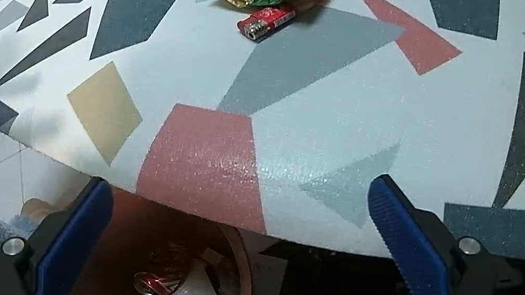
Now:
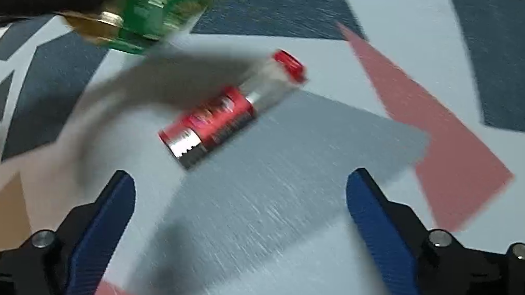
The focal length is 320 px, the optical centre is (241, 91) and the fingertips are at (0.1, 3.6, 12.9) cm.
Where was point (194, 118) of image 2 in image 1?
[260, 14]
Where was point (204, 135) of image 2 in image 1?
[269, 21]
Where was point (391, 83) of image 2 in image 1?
[379, 6]
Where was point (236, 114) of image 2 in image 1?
[287, 12]
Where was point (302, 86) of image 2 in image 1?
[324, 4]
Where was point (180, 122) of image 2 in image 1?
[252, 17]
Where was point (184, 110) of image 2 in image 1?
[253, 12]
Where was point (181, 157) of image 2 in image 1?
[253, 35]
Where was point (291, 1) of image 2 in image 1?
out of view
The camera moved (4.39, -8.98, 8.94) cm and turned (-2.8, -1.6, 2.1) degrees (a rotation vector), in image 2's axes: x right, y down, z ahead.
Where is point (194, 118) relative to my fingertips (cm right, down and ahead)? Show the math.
Match in image 1: (260, 14)
Lens distortion: small
Corrected for the turn = (260, 14) rotated by (2.8, 1.6, -2.1) degrees = (266, -4)
Parallax in y = -4 - 118 = -122 px
Pixels from centre = -4 - 91 = -95 px
Depth = (focal length · move down - pixels from centre · move ahead) / parallax = (320 · (-8.98) - (-95) · 8.94) / (-122) = (-2873.6 - (-849.3)) / (-122) = -2024.3 / (-122) = 16.6 cm
Right of the camera = (x - centre x) · depth / focal length = (194 - 241) · 16.6 / 320 = -2.4 cm
Down from the camera = (y - centre y) · depth / focal length = (118 - 91) · 16.6 / 320 = 1.4 cm
From the fingertips = (right, down, depth) - fingertips = (-2.4, 1.4, 16.6) - (0.1, 3.6, 12.9) = (-2.5, -2.2, 3.7) cm
Is that point where the fingertips would close? no
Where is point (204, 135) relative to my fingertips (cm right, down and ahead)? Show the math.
Match in image 1: (269, 21)
Lens distortion: small
Corrected for the turn = (269, 21) rotated by (2.8, 1.6, -2.1) degrees = (276, 3)
Parallax in y = 3 - 135 = -132 px
Pixels from centre = 3 - 91 = -88 px
Depth = (focal length · move down - pixels from centre · move ahead) / parallax = (320 · (-8.98) - (-88) · 8.94) / (-132) = (-2873.6 - (-786.72)) / (-132) = -2086.88 / (-132) = 15.8 cm
Right of the camera = (x - centre x) · depth / focal length = (204 - 241) · 15.8 / 320 = -1.8 cm
Down from the camera = (y - centre y) · depth / focal length = (135 - 91) · 15.8 / 320 = 2.2 cm
From the fingertips = (right, down, depth) - fingertips = (-1.8, 2.2, 15.8) - (0.1, 3.6, 12.9) = (-1.9, -1.4, 2.9) cm
Is that point where the fingertips would close? no
